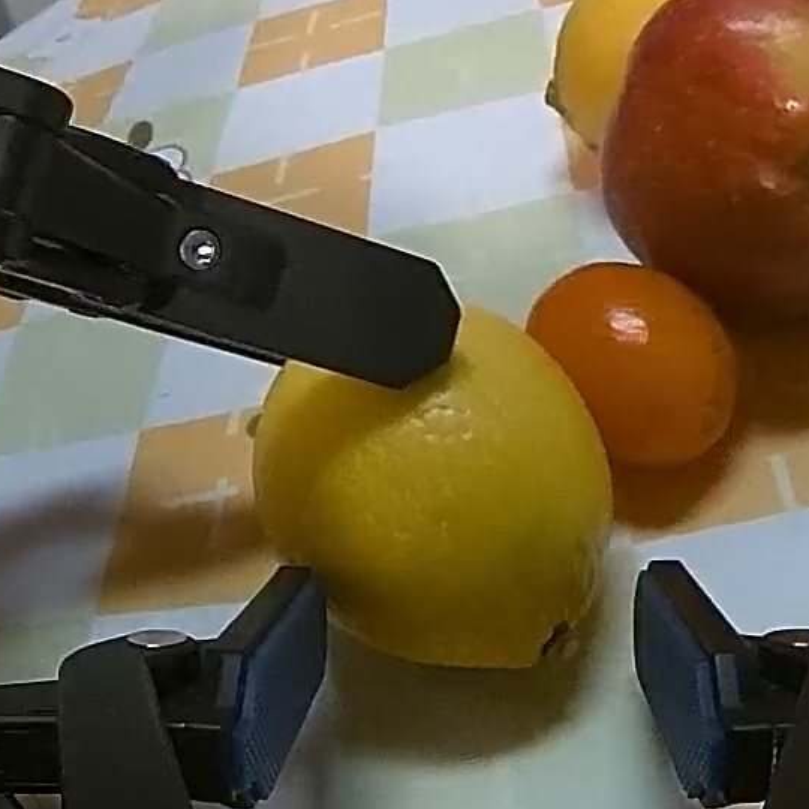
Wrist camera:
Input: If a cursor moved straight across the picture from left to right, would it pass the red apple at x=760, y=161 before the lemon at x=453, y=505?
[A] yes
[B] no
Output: B
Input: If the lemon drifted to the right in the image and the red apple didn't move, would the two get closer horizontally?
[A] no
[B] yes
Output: B
